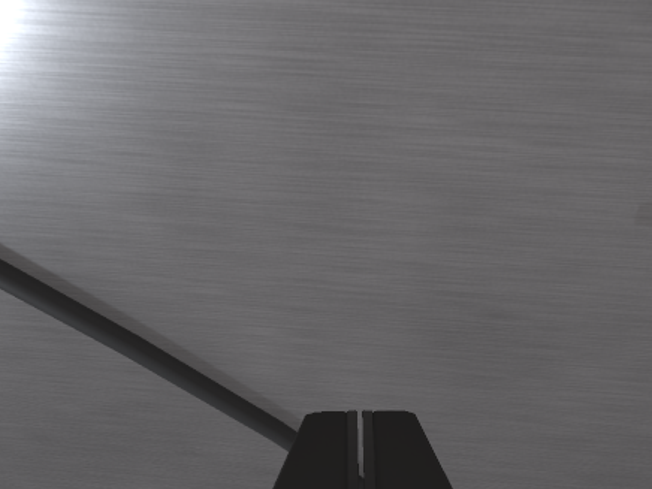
3D dist the surface at <24, 115> to the surface at <332, 71>: 6.5cm
the surface at <94, 145> / the surface at <633, 314> distance: 12.9cm
nearer to lens (the surface at <237, 392> / the surface at <633, 314>): the surface at <633, 314>
more distant of the surface at <524, 326> / the surface at <332, 71>: the surface at <524, 326>
